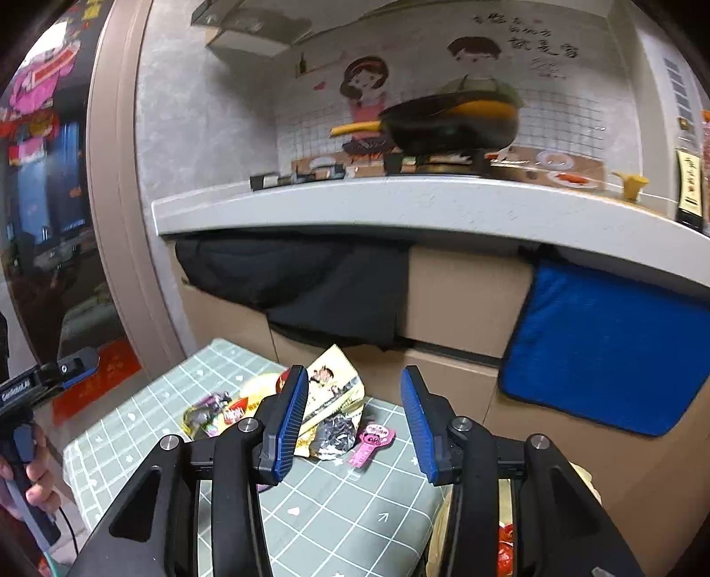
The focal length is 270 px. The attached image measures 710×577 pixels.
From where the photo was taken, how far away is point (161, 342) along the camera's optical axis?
2.557ft

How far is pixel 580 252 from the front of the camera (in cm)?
21.8

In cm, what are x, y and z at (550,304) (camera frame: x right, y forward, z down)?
(21.3, 24.0, 0.5)

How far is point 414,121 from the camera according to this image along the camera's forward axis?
413mm

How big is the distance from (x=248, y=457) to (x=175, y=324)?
37.62 inches

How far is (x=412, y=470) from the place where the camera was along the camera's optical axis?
31.4cm

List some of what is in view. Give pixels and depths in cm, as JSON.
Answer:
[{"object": "pink wrapper", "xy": [372, 440], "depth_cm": 34.9}]

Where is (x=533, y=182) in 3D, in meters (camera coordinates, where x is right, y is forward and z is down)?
(0.509, 0.597, -0.332)

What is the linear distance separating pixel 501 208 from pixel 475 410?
28.6cm

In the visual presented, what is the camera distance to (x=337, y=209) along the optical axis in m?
0.322

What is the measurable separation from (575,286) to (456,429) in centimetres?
25.6

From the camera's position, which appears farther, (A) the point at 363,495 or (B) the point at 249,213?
(B) the point at 249,213

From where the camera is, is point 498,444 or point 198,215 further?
point 198,215

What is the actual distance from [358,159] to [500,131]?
1.917ft

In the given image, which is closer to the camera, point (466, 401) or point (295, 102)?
point (466, 401)

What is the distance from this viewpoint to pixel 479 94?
0.317 m

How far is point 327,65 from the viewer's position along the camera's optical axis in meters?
0.756

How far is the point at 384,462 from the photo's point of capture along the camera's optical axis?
332mm
